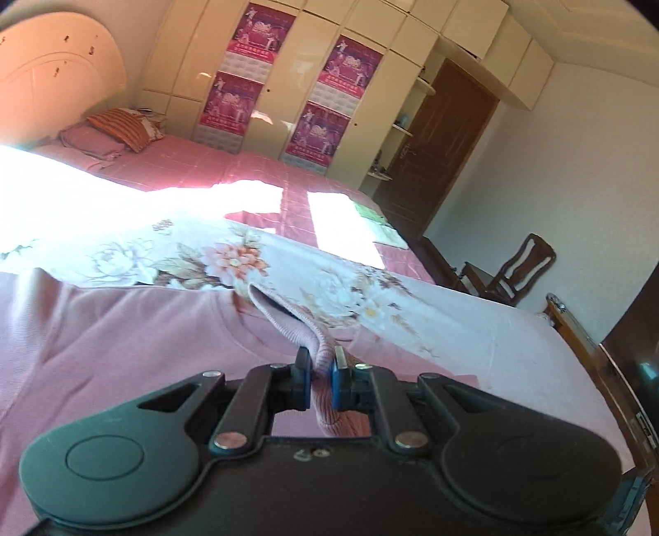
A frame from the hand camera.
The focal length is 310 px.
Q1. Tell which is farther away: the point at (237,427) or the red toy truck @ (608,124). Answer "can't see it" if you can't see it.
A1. can't see it

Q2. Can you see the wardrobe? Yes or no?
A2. Yes

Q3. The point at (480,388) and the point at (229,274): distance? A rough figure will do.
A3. Best guess: 0.4 m.

